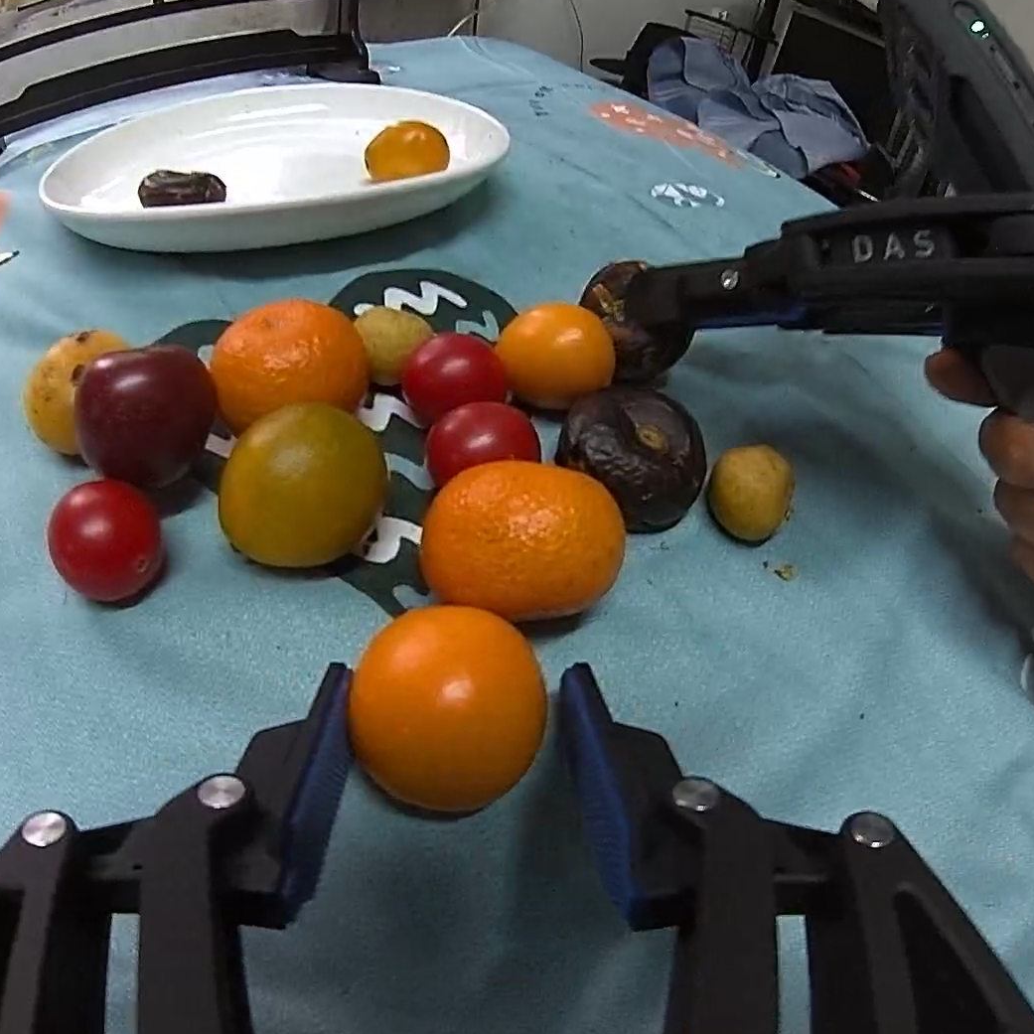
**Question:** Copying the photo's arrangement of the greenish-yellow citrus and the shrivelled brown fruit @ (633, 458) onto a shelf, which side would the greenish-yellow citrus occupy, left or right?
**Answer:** Left.

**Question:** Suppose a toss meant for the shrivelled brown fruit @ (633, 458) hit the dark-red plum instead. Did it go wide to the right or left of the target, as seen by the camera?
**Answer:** Left.

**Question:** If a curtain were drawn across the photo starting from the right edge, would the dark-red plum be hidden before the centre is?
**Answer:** No.

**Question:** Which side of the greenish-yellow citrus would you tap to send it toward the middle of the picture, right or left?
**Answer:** Left.

